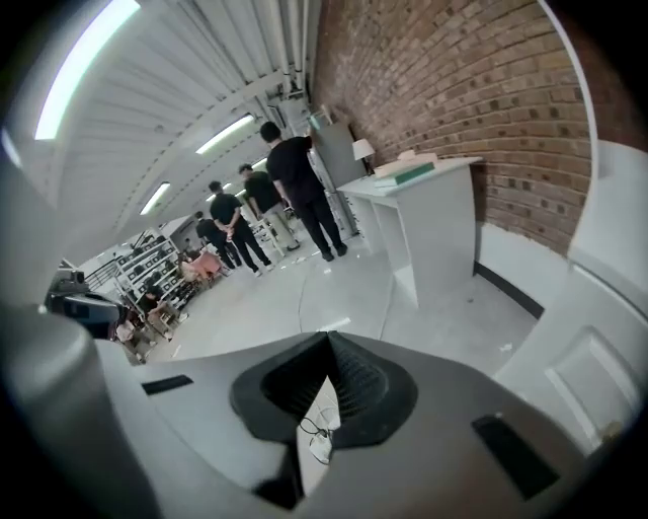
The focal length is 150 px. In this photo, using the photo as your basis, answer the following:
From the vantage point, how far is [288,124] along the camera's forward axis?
310.1cm

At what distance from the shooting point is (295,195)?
156.1cm

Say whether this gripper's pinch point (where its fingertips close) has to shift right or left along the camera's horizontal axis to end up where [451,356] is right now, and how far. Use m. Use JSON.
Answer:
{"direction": "right", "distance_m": 0.611}

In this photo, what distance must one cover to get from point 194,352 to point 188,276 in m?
3.148

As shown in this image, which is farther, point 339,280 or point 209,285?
point 209,285

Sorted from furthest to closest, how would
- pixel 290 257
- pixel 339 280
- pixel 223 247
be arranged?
pixel 223 247
pixel 290 257
pixel 339 280

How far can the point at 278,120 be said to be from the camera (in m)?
2.706

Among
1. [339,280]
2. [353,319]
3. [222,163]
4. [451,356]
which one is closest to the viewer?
[451,356]

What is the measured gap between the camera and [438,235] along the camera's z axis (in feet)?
2.117

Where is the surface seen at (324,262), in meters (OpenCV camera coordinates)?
(-0.038, 0.026, 1.972)

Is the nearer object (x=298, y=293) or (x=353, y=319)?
(x=353, y=319)

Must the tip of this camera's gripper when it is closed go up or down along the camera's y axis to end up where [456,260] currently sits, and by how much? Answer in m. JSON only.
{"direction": "up", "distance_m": 0.053}

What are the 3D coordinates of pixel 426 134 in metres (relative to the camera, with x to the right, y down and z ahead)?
(0.660, -0.836, 0.744)

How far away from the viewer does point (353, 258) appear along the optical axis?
5.649 ft

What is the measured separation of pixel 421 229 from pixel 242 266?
4.296 metres

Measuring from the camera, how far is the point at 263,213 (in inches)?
97.94

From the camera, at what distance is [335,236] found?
1.824 meters

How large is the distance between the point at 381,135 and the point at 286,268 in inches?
84.38

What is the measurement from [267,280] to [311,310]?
4.193ft

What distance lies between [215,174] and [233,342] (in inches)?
214.23

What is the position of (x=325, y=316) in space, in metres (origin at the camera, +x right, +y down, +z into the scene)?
(-0.016, 0.450, 1.177)

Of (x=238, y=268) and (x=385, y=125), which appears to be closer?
(x=385, y=125)

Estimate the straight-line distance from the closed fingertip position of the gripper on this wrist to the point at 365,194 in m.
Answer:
0.757

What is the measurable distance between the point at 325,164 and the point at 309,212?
0.719 meters

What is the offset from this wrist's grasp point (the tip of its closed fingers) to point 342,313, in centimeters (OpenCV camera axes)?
(12.2, 35.4, 101.9)

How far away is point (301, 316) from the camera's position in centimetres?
129.0

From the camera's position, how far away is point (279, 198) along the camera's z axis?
2565mm
